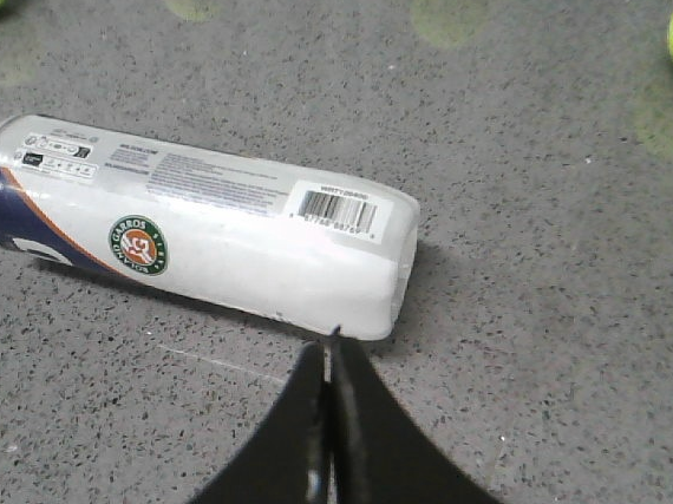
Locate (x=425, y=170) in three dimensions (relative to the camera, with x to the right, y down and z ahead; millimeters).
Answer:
(55, -50, 359)

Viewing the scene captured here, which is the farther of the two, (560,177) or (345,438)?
(560,177)

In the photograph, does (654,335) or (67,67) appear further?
(67,67)

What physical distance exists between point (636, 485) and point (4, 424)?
277 millimetres

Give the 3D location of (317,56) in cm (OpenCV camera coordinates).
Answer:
(-1.5, -14.8, 43.4)

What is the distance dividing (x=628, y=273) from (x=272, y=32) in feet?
1.02

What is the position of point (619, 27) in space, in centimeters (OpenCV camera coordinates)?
(21.3, -16.9, 44.1)

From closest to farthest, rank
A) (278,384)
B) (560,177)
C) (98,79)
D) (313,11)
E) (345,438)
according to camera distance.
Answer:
(345,438), (278,384), (560,177), (98,79), (313,11)

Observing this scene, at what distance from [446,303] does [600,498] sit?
0.10 metres

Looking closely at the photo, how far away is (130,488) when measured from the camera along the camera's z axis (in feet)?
0.82

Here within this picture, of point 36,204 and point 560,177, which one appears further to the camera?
point 560,177

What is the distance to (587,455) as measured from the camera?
0.839 ft

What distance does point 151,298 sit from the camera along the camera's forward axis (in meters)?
0.31

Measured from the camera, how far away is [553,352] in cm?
28.4

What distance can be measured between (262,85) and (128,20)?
0.484 feet

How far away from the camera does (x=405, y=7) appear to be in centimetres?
46.8

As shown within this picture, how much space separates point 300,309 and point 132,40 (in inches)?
12.33

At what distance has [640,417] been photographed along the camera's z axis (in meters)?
0.27

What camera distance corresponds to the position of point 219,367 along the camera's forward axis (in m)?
0.28

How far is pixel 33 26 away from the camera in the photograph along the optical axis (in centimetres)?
46.7

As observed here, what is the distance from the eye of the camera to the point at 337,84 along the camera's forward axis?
16.24 inches

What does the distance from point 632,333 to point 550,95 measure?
0.596 feet

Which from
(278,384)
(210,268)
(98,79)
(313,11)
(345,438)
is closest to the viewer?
(345,438)
